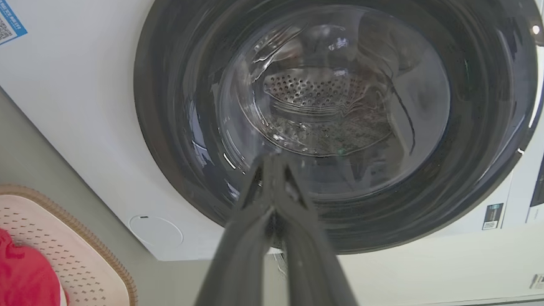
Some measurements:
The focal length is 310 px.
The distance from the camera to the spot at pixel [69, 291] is 48.9 cm.
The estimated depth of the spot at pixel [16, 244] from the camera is 42.9 cm.
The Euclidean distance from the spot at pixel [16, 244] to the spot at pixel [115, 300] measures 16.6 cm.
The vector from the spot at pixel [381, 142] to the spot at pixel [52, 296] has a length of 53.5 cm.
